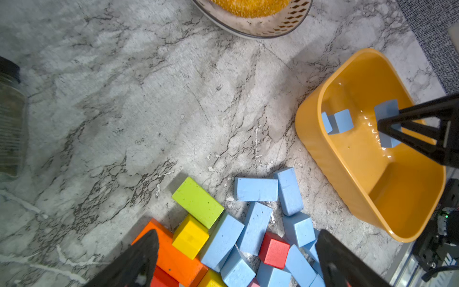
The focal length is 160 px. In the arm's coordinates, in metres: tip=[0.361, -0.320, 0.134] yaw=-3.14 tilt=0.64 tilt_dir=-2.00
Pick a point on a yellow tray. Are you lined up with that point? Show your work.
Yellow tray: at (388, 183)
Going straight down, the gripper lands at: (209, 199)
Offset right in the image ≈ 0.321 m
Offset up in the image ≈ 0.006 m
Image right, in the arm's axes = (cos(yaw), sin(yaw)) = (cos(-3.14), sin(-3.14)) = (-1.000, -0.002)
Image up, in the arm's axes = (-sin(yaw), cos(yaw)) = (0.002, -1.000)
Move = offset right × image right + offset up × image up = 0.321 × (-1.000, -0.002) + 0.006 × (0.002, -1.000) = (-0.321, -0.007) m
Target = tip + move = (0.361, -0.320) + (-0.321, -0.007) = (0.040, -0.327) m
Length of the move = √((-0.321)² + (-0.007)²) = 0.321 m
Lined up (within 0.02 m)? 0.321 ≥ 0.02, so no
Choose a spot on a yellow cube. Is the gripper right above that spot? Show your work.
Yellow cube: at (190, 238)
Going straight down, the gripper lands at: (209, 199)
Offset right in the image ≈ -0.022 m
Offset up in the image ≈ -0.034 m
Image right, in the arm's axes = (cos(yaw), sin(yaw)) = (cos(-3.14), sin(-3.14)) = (-1.000, -0.002)
Image up, in the arm's axes = (-sin(yaw), cos(yaw)) = (0.002, -1.000)
Move = offset right × image right + offset up × image up = -0.022 × (-1.000, -0.002) + (-0.034) × (0.002, -1.000) = (0.022, 0.034) m
Target = tip + move = (0.361, -0.320) + (0.022, 0.034) = (0.383, -0.286) m
Length of the move = √(0.022² + 0.034²) = 0.040 m
Lined up (within 0.02 m)? 0.040 ≥ 0.02, so no
